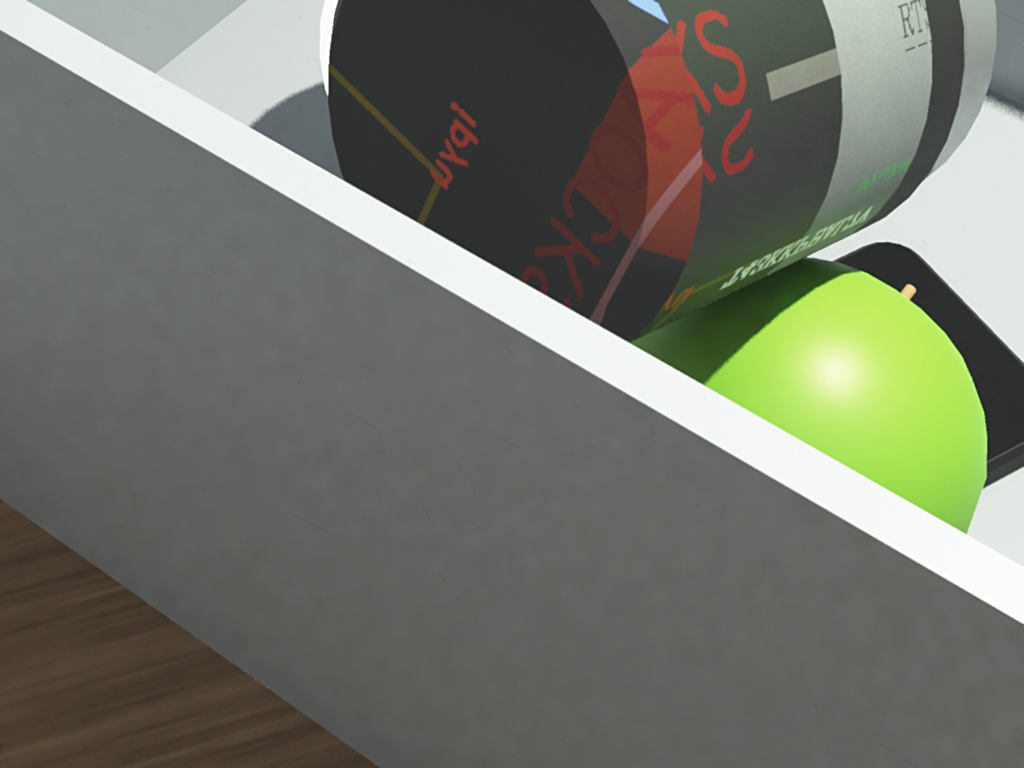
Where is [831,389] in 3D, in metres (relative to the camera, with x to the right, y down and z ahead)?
(0.059, 0.001, 0.361)

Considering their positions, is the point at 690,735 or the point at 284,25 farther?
the point at 284,25

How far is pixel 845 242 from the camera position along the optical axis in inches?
19.49

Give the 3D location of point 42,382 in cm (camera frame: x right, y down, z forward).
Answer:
(-9.2, 0.0, 38.6)

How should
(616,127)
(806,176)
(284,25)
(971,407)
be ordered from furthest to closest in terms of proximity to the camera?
1. (284,25)
2. (971,407)
3. (806,176)
4. (616,127)

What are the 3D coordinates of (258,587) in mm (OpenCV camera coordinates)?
(-50, 40, 385)

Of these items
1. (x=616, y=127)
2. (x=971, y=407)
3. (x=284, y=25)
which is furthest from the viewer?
(x=284, y=25)

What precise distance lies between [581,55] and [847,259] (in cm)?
18.9

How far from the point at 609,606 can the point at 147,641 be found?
0.163 metres

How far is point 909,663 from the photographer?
255 millimetres

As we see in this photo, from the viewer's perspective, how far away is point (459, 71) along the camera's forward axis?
12.81 inches

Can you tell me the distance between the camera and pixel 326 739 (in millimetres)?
414

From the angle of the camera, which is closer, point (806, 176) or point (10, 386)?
point (806, 176)

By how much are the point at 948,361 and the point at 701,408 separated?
0.448 ft

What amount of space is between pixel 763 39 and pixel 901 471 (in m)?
0.091

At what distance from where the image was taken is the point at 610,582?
292 millimetres

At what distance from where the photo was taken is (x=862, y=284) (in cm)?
37.9

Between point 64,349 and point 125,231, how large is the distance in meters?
0.057

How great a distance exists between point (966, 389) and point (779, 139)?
8.4cm

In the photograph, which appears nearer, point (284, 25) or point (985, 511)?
point (985, 511)

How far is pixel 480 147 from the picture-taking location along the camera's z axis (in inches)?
12.90

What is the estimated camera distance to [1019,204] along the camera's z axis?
19.79 inches

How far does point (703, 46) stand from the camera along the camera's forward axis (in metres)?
0.305
